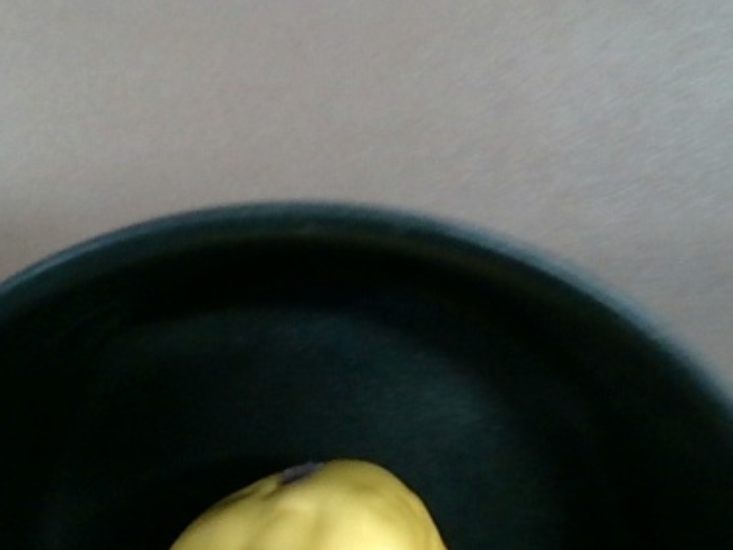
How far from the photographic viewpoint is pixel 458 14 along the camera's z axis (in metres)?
0.191

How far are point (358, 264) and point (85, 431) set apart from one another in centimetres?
8.0

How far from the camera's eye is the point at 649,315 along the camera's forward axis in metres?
0.187

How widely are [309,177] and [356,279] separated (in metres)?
0.030

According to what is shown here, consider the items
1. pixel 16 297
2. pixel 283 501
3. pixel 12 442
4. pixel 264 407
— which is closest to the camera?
pixel 16 297

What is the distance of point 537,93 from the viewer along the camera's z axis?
190mm

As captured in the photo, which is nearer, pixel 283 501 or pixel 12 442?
pixel 283 501

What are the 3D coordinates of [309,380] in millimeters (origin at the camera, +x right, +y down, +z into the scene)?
(-14, 26, 186)

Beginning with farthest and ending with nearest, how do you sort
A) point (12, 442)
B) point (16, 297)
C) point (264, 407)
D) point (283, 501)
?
1. point (264, 407)
2. point (12, 442)
3. point (283, 501)
4. point (16, 297)

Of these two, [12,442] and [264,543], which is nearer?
[264,543]

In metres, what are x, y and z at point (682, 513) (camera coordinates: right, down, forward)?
(0.067, 0.051, 0.157)

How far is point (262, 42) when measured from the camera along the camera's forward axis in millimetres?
192

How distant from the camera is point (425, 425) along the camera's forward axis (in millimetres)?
184

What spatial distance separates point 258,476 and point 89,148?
3.65 inches

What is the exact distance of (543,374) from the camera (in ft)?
0.589

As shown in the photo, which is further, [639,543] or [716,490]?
[639,543]

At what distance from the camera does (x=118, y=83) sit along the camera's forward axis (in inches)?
7.60

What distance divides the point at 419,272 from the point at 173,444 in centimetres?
7.6

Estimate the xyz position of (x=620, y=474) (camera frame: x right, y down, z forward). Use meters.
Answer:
(0.060, 0.047, 0.176)

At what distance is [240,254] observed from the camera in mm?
176

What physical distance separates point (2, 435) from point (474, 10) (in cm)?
14.6

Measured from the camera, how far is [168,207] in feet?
0.633

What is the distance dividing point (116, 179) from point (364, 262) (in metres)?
0.068
